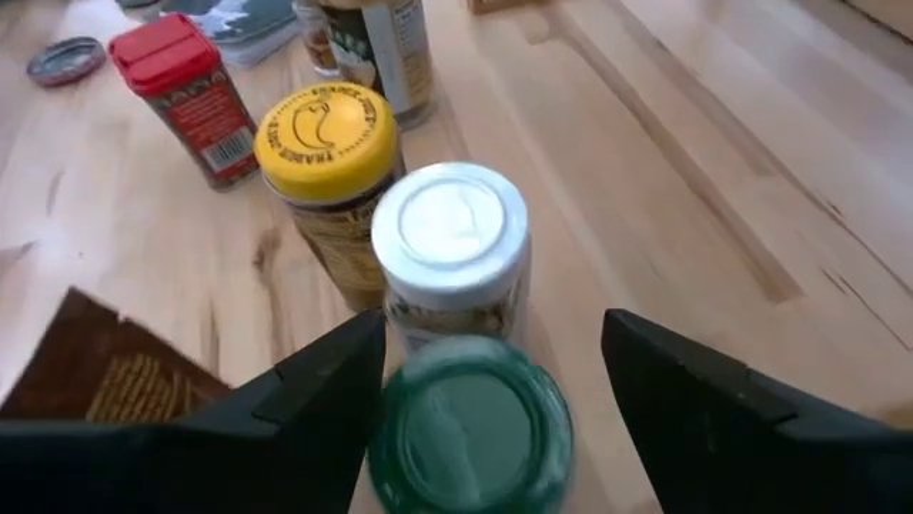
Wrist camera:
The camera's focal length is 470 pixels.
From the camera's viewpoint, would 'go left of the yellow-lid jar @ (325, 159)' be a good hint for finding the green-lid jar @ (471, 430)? no
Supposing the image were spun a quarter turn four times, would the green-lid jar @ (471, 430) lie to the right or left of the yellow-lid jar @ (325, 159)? right
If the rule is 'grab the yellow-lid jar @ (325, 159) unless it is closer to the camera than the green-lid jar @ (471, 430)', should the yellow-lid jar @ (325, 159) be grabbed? yes
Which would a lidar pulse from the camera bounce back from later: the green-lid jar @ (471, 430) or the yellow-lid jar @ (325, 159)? the yellow-lid jar
